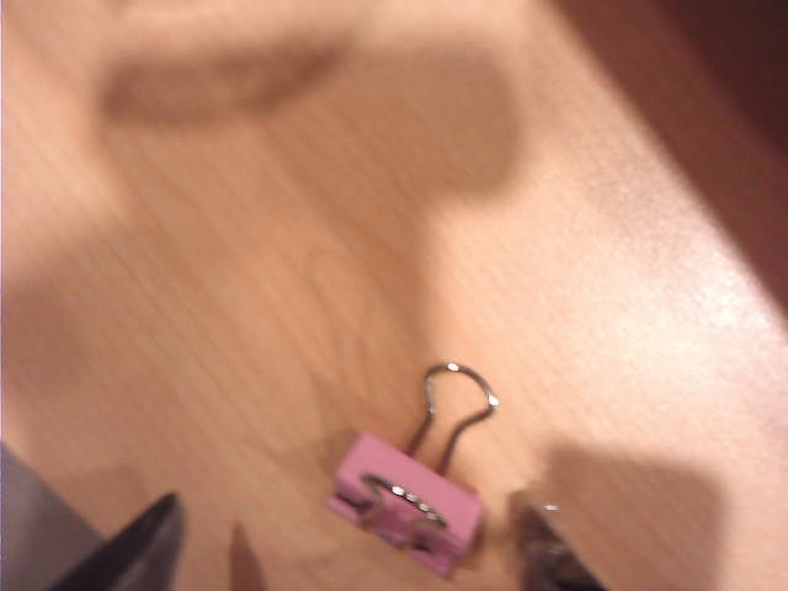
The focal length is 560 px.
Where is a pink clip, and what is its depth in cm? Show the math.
Location: (389, 493)
Edge pixels: (385, 539), (482, 379)
Span in the image = √((482 − 385)² + (539 − 379)²) = 187 px
True span ≈ 3.7 cm
Depth = focal length × true span ÷ span in the image = 560 × 3.7 ÷ 187 = 11.1 cm
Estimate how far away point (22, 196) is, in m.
0.119
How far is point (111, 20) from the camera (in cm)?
10.8
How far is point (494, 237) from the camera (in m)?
0.097
